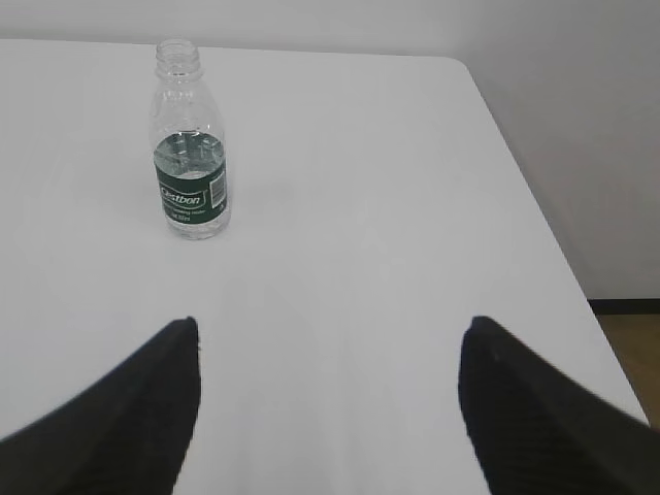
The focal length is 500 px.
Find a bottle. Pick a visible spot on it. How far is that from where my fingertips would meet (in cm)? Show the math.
Where the fingertips would meet: at (327, 335), depth ~ 12.1 cm
Bottle: at (187, 131), depth ~ 38.1 cm
Forward = object depth - fingertip depth = 38.1 - 12.1 = 26.0 cm
Right of the fingertips ~ -10.8 cm
Down from the fingertips ~ -9.9 cm
Distance = sqrt(forward**2 + right**2 + down**2) = sqrt(26.0**2 + (-10.8)**2 + (-9.9)**2) = 29.8 cm
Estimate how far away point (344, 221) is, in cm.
47.7
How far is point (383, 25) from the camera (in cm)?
70.3
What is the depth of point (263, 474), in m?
0.314
